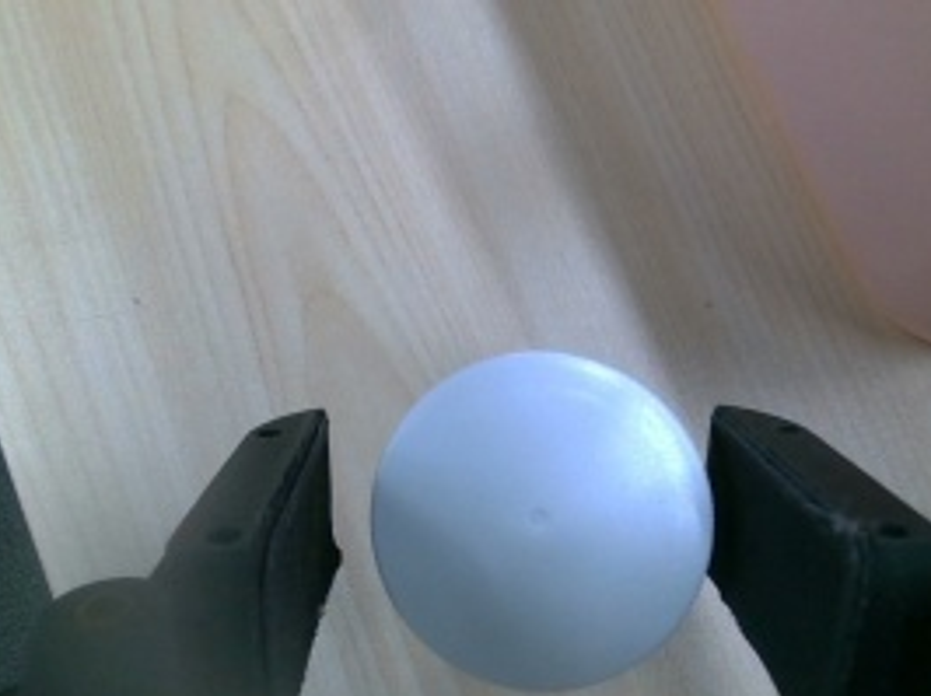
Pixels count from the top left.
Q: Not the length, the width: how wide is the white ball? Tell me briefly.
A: I'd estimate 3.8 centimeters.
